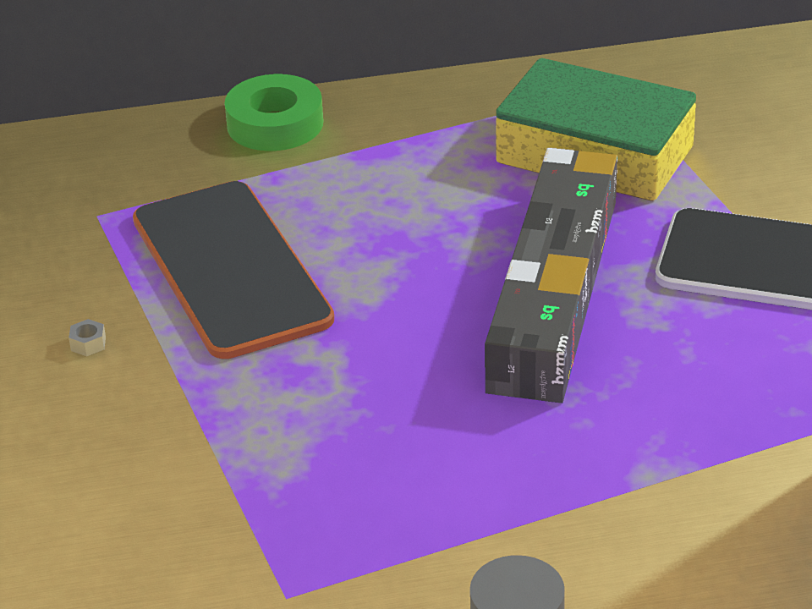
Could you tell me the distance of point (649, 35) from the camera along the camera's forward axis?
5.514 ft

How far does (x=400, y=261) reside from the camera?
125.3 centimetres

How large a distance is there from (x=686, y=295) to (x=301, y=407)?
0.241 m

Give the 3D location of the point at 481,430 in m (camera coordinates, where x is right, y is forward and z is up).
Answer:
(0.041, 1.130, -0.069)

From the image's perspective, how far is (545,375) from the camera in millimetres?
1135

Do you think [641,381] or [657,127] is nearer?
[641,381]

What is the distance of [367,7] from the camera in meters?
1.616

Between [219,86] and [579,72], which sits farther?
[219,86]

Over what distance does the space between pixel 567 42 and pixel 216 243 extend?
509 millimetres

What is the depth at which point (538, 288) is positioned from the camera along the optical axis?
1167mm

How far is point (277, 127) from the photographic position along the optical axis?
1342mm

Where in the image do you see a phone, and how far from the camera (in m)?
(232,270), 1.238 m

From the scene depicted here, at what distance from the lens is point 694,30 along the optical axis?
1.686m

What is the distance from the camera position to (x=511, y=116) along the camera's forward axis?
51.31 inches

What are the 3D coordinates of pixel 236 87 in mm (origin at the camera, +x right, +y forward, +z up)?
(-113, 1380, 145)

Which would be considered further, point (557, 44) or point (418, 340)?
point (557, 44)

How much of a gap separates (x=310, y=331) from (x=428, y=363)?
0.240ft

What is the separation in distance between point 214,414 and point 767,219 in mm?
364
